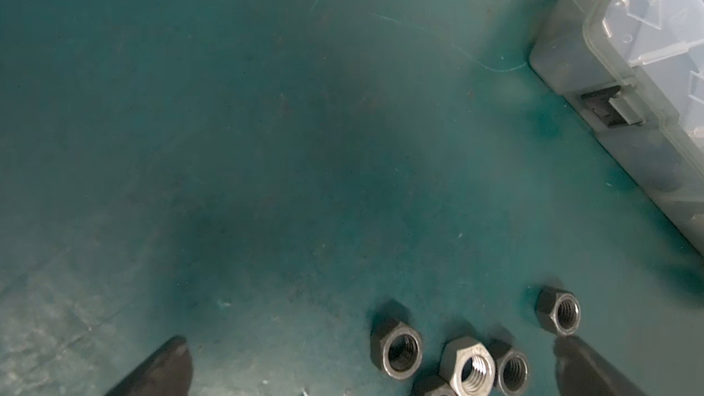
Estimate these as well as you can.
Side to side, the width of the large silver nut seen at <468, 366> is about 0.9 in.
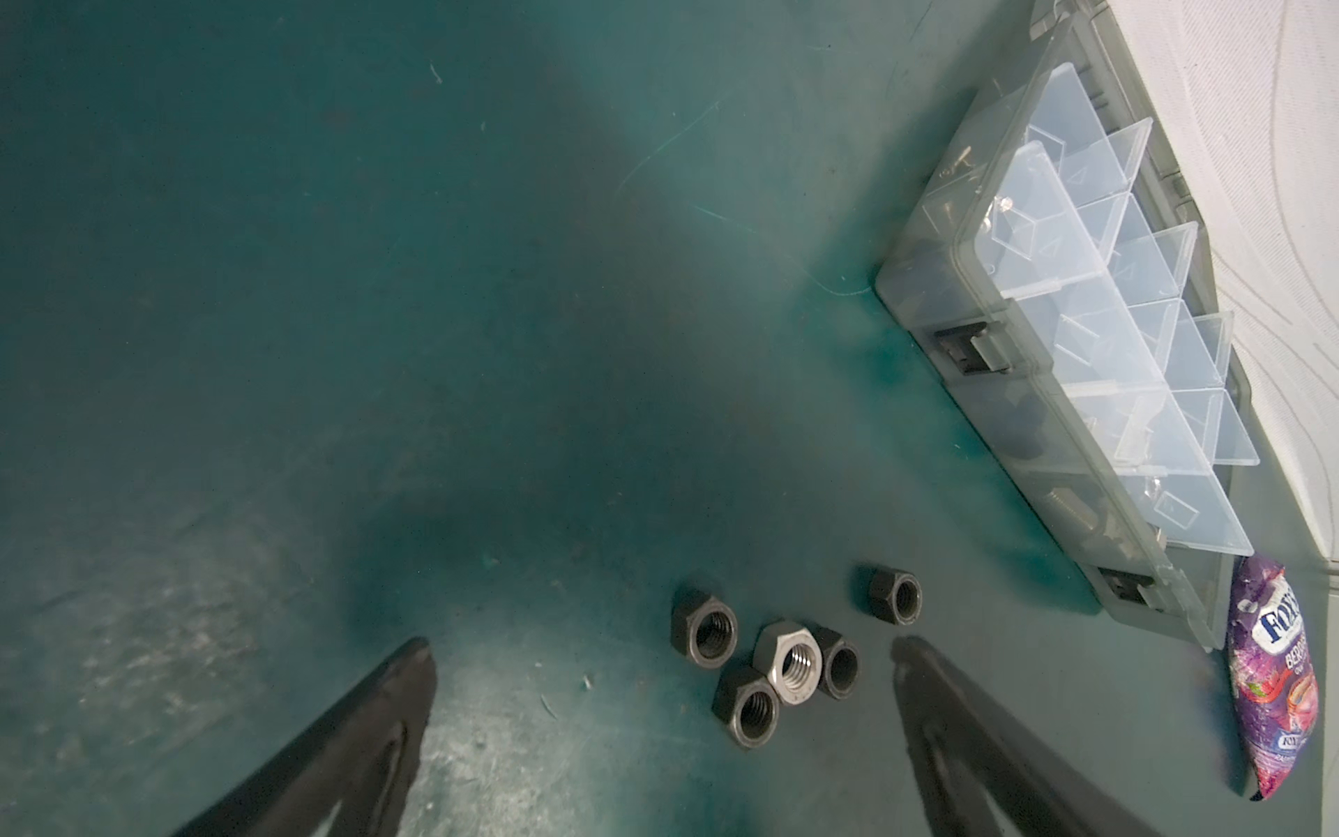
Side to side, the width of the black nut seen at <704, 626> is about 1.0 in.
